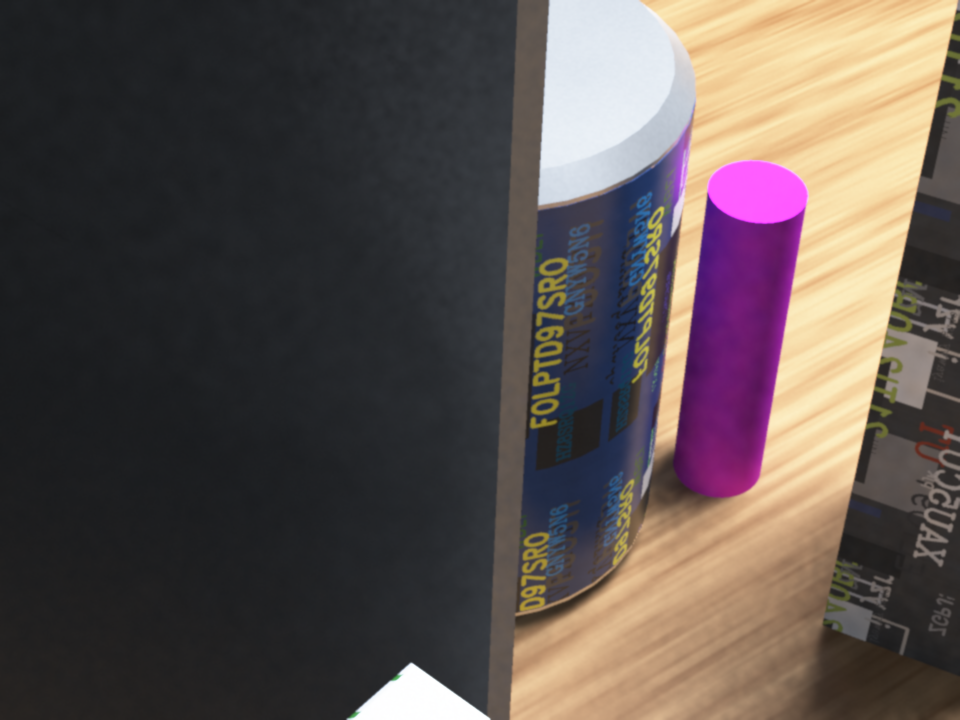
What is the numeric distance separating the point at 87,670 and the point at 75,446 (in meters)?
0.04

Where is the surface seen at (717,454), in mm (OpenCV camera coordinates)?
(49, 19, 415)

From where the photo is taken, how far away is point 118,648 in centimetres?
22.7

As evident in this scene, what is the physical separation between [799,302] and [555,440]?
0.12m

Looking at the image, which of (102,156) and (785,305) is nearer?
(102,156)

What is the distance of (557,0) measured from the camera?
36.0cm

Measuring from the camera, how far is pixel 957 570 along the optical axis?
1.221ft

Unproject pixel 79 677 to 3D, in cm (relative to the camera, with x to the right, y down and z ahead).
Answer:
(-4.6, 3.7, 23.4)

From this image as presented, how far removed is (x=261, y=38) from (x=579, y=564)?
24.2cm

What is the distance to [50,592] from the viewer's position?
8.83 inches

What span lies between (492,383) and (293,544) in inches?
1.41

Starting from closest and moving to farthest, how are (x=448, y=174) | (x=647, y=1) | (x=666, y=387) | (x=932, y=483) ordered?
(x=448, y=174) → (x=932, y=483) → (x=666, y=387) → (x=647, y=1)

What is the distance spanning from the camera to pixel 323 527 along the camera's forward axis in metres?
0.20

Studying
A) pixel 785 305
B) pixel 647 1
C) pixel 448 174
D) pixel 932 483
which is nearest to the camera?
pixel 448 174

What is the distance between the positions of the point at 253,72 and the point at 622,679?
0.799ft

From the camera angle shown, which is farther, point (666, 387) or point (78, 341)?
point (666, 387)

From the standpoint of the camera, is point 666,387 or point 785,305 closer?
point 785,305

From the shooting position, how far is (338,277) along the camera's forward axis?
0.579 ft

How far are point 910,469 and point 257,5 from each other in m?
0.23

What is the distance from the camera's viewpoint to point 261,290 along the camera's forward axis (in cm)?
18.1

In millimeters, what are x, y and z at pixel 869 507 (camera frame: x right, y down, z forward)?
(71, 27, 372)

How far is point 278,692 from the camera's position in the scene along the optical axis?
0.22 m

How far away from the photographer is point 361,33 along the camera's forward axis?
158 millimetres
